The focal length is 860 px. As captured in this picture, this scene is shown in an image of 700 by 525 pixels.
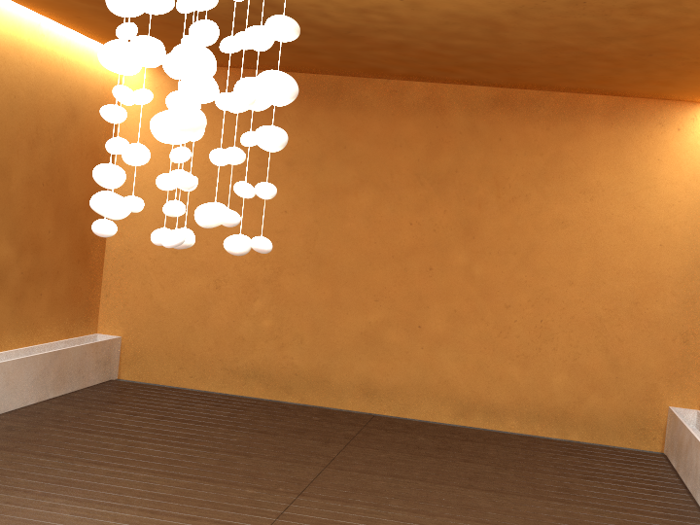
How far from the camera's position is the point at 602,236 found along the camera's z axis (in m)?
7.34

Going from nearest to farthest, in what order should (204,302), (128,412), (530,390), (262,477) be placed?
(262,477) → (128,412) → (530,390) → (204,302)

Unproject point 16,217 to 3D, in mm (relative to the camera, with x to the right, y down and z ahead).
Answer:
(-2590, -353, 6842)

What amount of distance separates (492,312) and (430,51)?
7.97 feet

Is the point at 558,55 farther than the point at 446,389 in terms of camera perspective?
No

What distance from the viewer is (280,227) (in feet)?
26.0

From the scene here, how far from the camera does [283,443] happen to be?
6.37 meters

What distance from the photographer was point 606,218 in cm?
733

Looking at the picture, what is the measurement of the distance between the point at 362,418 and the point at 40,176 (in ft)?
10.9

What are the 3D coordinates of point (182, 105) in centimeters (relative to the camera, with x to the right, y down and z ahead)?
(-59, -56, 308)

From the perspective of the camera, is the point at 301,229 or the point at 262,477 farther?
the point at 301,229

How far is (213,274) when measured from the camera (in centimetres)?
807

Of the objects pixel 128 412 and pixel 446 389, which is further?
pixel 446 389

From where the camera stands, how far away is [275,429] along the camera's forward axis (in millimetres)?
6794

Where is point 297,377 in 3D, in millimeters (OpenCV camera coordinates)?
(-480, 1049, 7916)

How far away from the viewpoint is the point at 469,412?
7598 millimetres

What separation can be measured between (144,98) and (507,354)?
5034 millimetres

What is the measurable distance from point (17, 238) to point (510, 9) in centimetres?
422

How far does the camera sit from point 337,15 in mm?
5596

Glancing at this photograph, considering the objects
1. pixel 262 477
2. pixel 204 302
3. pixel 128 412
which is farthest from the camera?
pixel 204 302

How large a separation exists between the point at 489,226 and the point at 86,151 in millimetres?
3627

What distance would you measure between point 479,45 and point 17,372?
420cm

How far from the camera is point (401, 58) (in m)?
6.75
